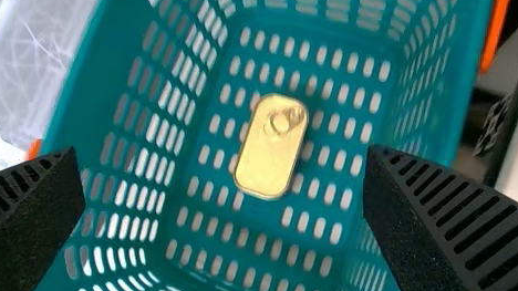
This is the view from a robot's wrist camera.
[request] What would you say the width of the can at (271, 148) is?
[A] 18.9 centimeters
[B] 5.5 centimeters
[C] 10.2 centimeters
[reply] [B]
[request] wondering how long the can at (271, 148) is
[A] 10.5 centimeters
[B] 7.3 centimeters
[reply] [A]
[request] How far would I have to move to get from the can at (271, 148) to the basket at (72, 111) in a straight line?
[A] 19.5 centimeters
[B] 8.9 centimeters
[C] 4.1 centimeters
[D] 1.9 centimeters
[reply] [A]
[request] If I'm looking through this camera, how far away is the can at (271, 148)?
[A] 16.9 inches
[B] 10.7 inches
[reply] [A]
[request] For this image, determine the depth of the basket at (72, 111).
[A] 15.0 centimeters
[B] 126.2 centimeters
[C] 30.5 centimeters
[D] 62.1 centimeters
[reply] [C]
